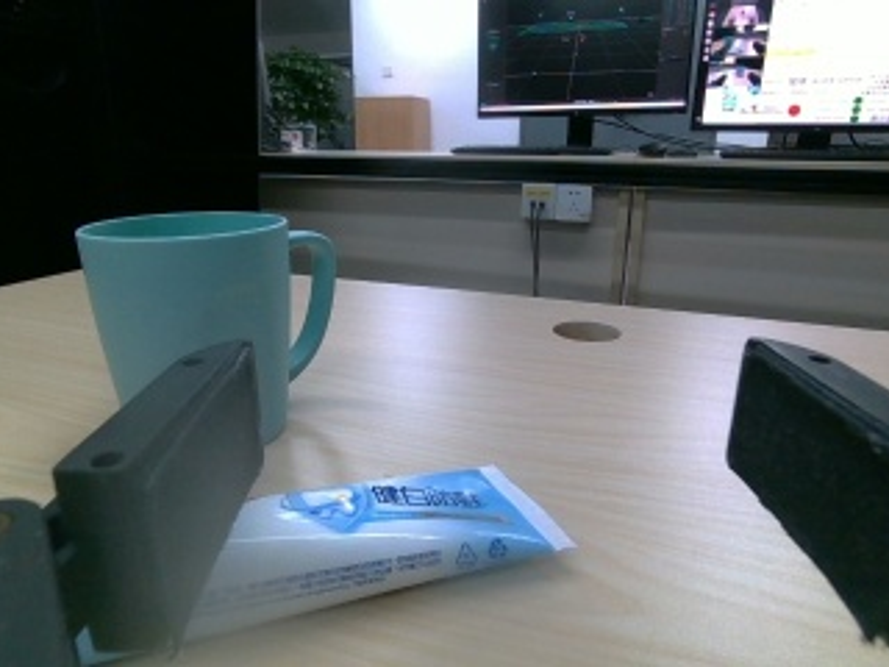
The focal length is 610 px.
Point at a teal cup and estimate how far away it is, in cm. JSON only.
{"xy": [187, 270], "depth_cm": 23.1}
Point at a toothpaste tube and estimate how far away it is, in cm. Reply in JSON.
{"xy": [334, 546], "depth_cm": 17.8}
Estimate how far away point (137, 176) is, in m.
1.379
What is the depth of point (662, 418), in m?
0.312
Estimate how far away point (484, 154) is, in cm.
137.4
